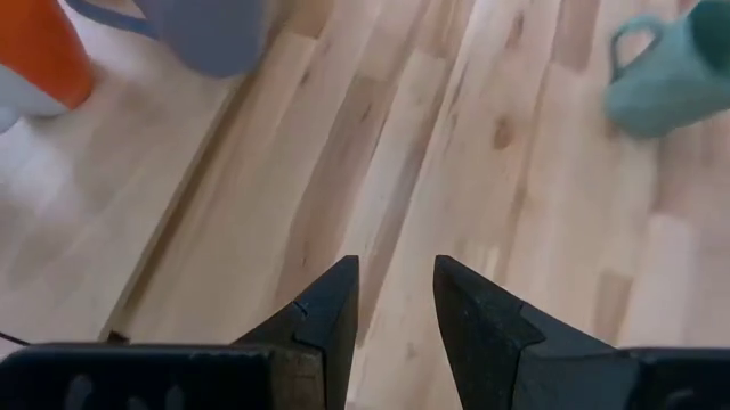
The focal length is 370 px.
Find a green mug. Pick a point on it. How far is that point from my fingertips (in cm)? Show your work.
Where the fingertips would meet: at (402, 273), depth ~ 11.0 cm
Green mug: at (667, 90), depth ~ 30.5 cm
Ahead = object depth - fingertip depth = 30.5 - 11.0 = 19.5 cm
Right of the fingertips ~ 24.0 cm
Down from the fingertips ~ -11.8 cm
Straight-line distance = sqrt(ahead**2 + right**2 + down**2) = sqrt(19.5**2 + 24.0**2 + (-11.8)**2) = 33.1 cm
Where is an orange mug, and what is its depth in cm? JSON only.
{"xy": [47, 74], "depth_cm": 22.7}
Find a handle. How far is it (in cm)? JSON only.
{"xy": [642, 23], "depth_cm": 30.2}
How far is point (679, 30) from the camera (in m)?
0.283
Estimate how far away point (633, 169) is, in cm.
35.8
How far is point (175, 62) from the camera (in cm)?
28.2
